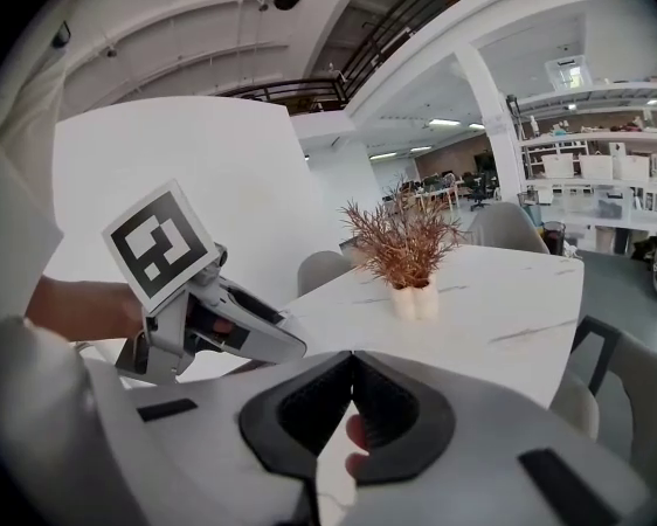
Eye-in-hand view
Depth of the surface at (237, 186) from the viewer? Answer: Roughly 1.08 metres
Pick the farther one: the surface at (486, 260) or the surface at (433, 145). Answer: The surface at (433, 145)
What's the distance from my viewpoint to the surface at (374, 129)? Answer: Roughly 3.10 metres
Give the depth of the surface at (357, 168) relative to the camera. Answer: Roughly 4.15 metres
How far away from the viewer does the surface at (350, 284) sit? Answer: Roughly 0.62 metres
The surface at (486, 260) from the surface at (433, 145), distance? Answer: Roughly 5.43 metres
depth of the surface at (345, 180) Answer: Roughly 4.11 metres
